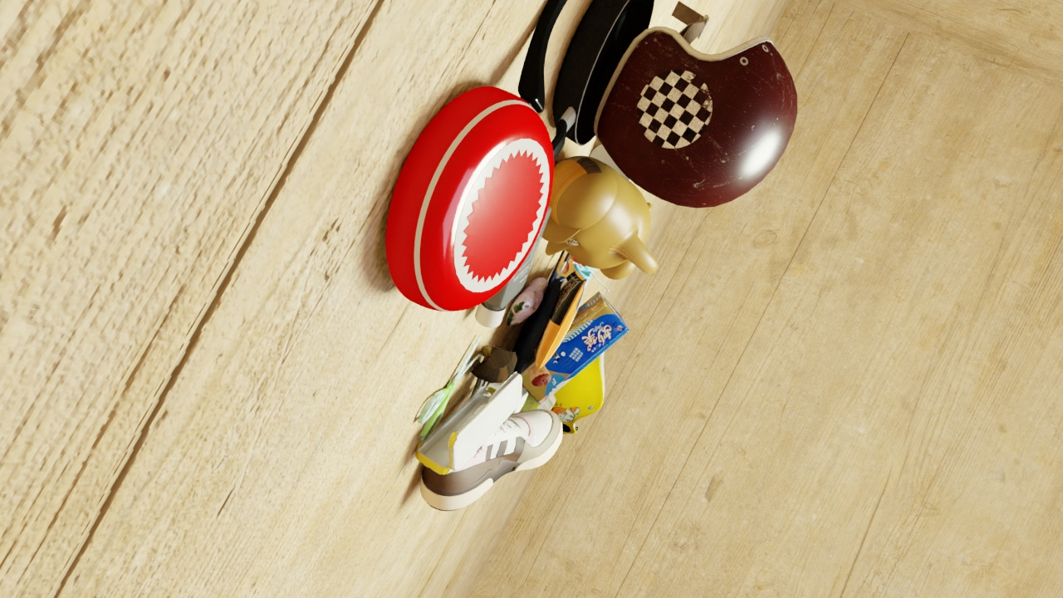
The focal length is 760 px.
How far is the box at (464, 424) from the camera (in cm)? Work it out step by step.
Edge pixels: (427, 468), (521, 374)
Real size parallel to the image plane ≈ 20.0 cm
Size in pixels = sqrt((521 - 427)^2 + (468 - 374)^2) = 133 px
Distance from the camera = focal length * real size / size in pixels = 760 * 20.0 / 133 = 114.3 cm
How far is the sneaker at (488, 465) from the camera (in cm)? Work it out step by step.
Edge pixels: (421, 496), (561, 421)
Real size parallel to the image plane ≈ 26.0 cm
Size in pixels = sqrt((561 - 421)^2 + (496 - 421)^2) = 159 px
Distance from the camera = focal length * real size / size in pixels = 760 * 26.0 / 159 = 124.3 cm
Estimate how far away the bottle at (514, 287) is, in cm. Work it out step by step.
Edge pixels: (542, 233), (475, 319)
Real size parallel to the image plane ≈ 13.8 cm
Size in pixels = sqrt((542 - 475)^2 + (319 - 233)^2) = 109 px
Distance from the camera = focal length * real size / size in pixels = 760 * 13.8 / 109 = 96.2 cm
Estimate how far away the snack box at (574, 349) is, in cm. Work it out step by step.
Edge pixels: (525, 387), (614, 309)
Real size parallel to the image plane ≈ 21.5 cm
Size in pixels = sqrt((614 - 525)^2 + (387 - 309)^2) = 118 px
Distance from the camera = focal length * real size / size in pixels = 760 * 21.5 / 118 = 138.5 cm
